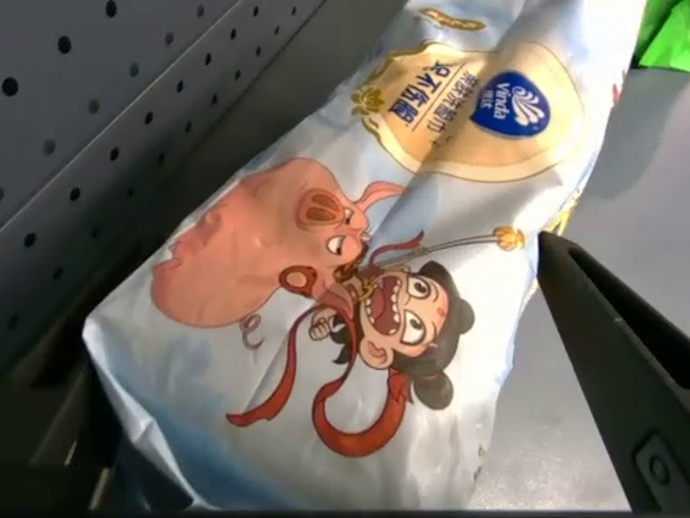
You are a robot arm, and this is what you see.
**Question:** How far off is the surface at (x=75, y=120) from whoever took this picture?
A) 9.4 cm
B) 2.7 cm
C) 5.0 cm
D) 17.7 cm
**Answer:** D

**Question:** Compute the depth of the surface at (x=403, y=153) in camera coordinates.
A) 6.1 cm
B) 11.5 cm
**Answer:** B

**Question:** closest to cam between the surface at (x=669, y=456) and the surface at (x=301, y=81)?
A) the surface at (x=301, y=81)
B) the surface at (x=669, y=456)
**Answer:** B

